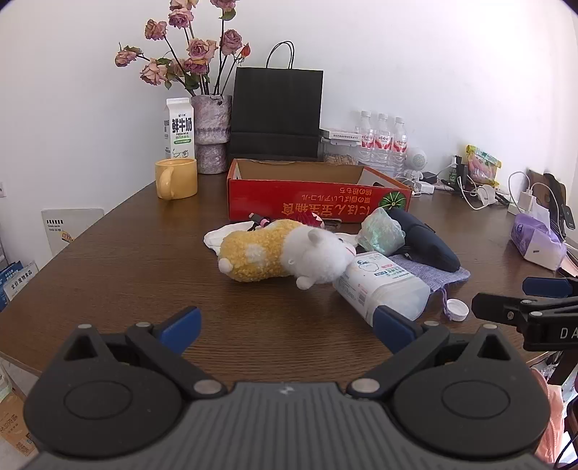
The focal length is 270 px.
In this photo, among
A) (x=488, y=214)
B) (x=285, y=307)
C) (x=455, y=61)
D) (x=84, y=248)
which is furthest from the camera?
(x=455, y=61)

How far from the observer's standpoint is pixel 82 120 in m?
0.742

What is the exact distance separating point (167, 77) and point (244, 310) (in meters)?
0.675

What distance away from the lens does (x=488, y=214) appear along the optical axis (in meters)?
0.640

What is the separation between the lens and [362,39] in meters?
0.694

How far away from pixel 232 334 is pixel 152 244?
21.5 cm

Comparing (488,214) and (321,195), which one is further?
(488,214)

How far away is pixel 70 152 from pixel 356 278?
1159 mm

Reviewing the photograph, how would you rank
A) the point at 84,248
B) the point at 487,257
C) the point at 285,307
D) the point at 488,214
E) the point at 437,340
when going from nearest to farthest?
the point at 437,340 → the point at 285,307 → the point at 84,248 → the point at 487,257 → the point at 488,214

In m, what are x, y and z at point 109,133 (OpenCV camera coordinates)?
(-0.660, -0.401, 0.781)

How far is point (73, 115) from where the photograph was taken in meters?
0.727

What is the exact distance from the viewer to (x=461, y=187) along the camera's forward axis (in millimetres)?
815

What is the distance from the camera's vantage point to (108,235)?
0.374m

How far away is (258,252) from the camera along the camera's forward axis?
26.4 cm

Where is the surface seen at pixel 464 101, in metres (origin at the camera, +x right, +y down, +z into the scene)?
(0.688, -0.545, 0.776)

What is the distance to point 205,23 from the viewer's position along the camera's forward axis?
645 millimetres

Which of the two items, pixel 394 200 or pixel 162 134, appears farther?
pixel 162 134

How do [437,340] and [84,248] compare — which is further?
[84,248]

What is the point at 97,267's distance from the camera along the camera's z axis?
0.291 metres

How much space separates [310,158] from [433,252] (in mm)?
536

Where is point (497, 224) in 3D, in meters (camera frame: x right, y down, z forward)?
(0.570, -0.046, 0.568)

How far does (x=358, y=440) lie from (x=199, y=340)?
0.650 ft

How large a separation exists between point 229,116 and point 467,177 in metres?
0.881
